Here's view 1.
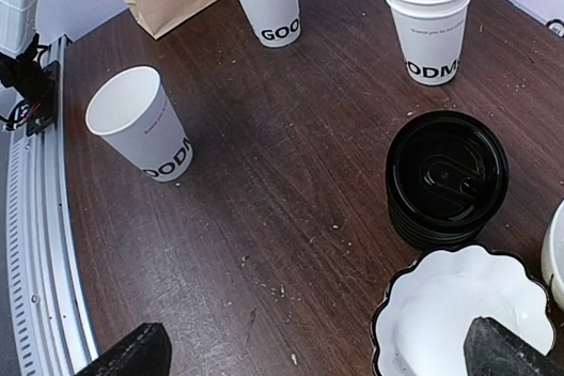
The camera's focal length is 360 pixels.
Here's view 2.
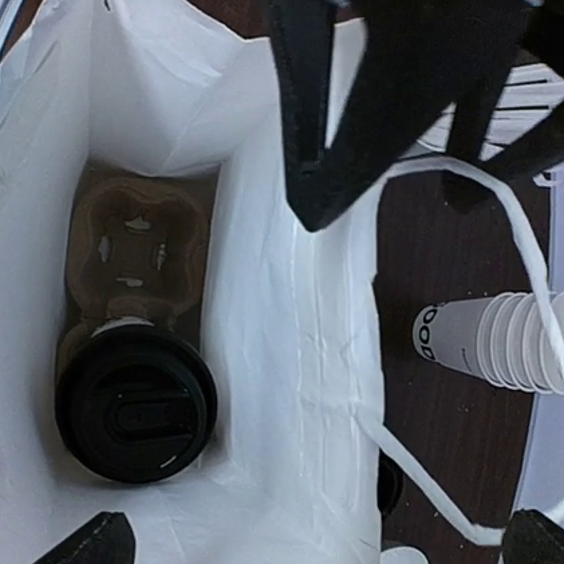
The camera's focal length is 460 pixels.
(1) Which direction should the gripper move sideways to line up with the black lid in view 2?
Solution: Left
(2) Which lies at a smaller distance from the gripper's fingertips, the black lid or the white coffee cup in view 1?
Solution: The black lid
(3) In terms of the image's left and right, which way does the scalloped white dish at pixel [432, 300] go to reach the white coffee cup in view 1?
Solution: Left
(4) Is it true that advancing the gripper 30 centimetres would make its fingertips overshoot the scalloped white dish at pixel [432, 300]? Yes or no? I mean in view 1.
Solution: Yes
